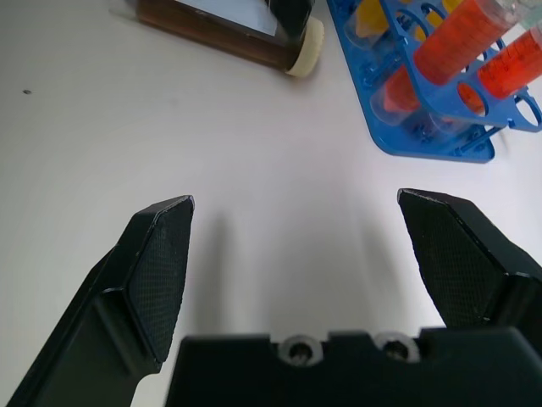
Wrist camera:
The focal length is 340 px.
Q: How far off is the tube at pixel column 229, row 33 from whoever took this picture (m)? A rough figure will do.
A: about 0.18 m
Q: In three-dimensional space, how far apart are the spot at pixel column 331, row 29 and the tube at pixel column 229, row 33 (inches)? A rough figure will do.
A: about 4 in
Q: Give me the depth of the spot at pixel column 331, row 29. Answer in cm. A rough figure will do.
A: about 25 cm
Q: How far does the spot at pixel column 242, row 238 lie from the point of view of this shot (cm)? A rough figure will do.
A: about 15 cm
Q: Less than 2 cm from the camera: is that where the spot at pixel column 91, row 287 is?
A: no
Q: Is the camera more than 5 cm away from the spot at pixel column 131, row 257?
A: yes
